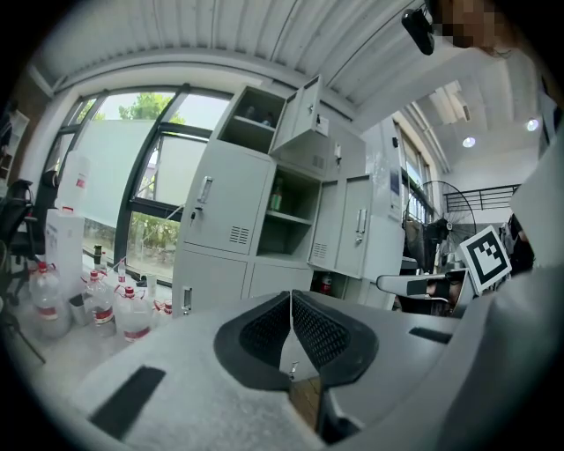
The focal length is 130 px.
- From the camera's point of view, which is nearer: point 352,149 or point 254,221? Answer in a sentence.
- Between point 352,149 and point 254,221, the lens is nearest to point 254,221.
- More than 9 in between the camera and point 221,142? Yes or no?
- yes
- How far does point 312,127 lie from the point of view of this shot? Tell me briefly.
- The camera depth at point 312,127 is 14.7 in.
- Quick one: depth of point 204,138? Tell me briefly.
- Point 204,138 has a depth from the camera of 43.2 in.
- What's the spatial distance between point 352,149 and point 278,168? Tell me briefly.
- Straight-line distance, point 352,149 to point 278,168: 21.4 in.
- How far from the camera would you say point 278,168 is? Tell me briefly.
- The distance between the lens and point 278,168 is 23.7 in.
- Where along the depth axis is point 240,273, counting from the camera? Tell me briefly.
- Point 240,273 lies at roughly 20.0 in from the camera.
